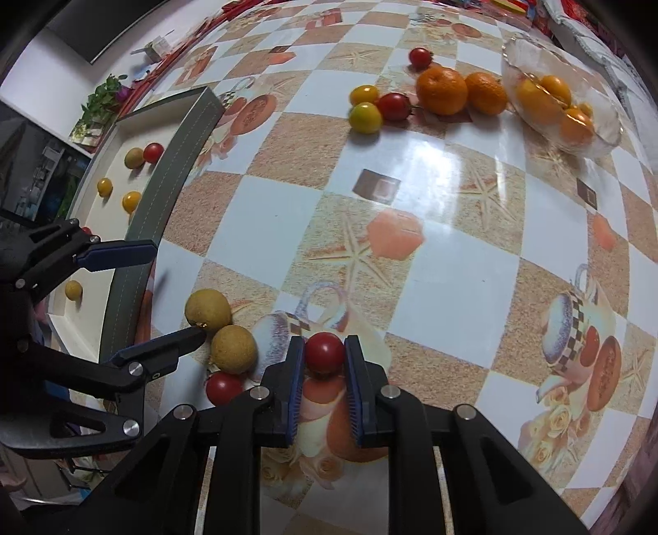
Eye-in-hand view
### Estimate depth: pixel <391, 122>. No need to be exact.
Roughly 0.15 meters.

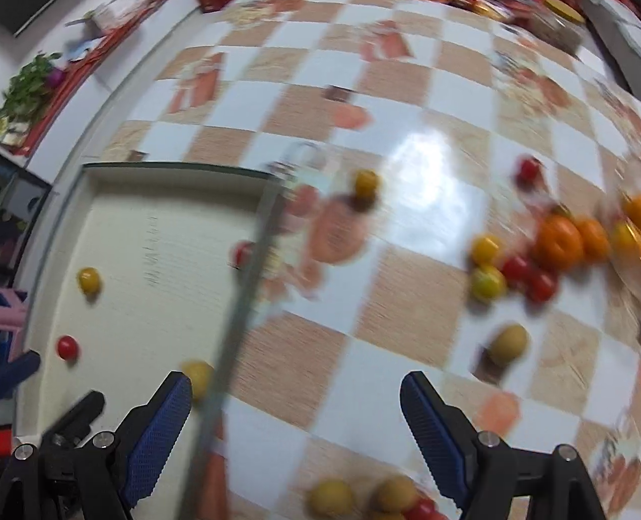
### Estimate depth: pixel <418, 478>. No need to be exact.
Roughly 0.15 meters.

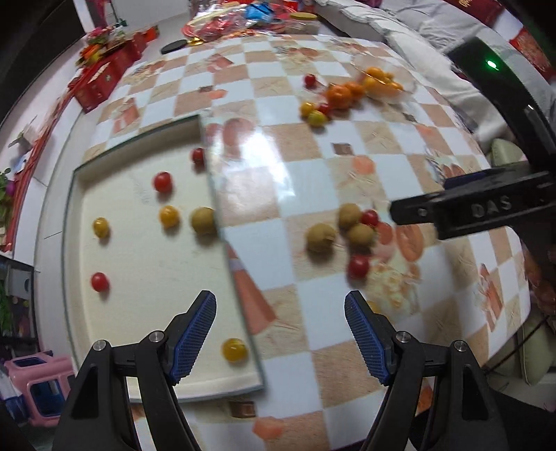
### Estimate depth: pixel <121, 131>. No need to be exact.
Roughly 0.25 meters.

